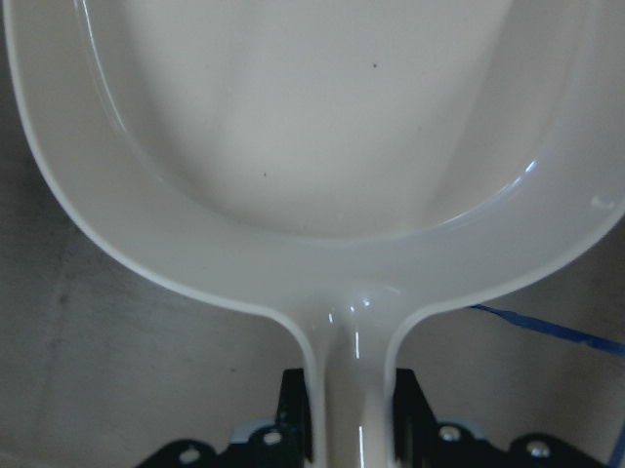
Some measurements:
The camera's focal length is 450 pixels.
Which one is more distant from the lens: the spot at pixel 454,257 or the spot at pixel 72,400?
the spot at pixel 72,400

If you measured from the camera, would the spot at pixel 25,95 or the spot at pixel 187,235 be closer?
the spot at pixel 25,95

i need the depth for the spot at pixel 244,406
15.0 inches

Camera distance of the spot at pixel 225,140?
7.9 inches

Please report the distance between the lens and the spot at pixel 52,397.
15.2 inches

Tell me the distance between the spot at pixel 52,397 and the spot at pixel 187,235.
11.8 inches

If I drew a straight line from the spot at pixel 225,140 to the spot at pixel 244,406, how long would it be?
10.2 inches

